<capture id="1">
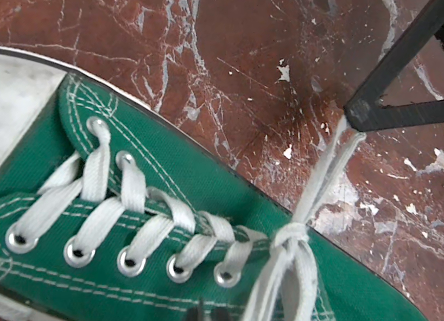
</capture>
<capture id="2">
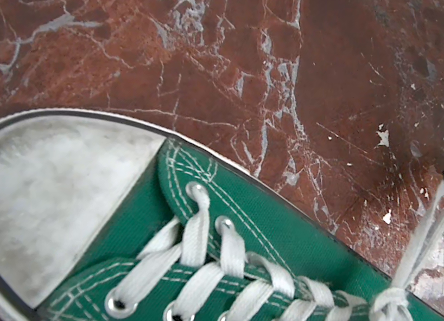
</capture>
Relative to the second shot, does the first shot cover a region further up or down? down
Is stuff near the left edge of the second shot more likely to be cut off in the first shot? yes
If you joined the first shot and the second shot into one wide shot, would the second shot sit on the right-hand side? no
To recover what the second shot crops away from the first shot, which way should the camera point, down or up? down
